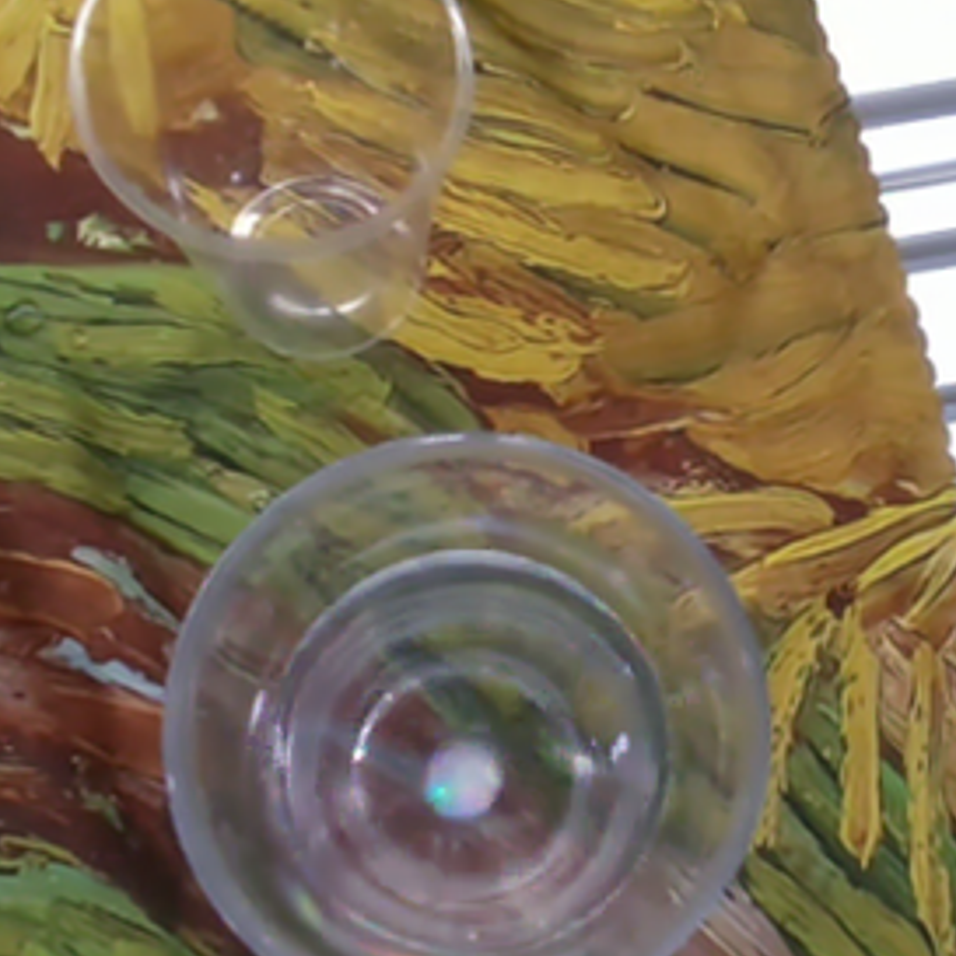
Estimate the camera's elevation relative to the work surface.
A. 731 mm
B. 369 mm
B.

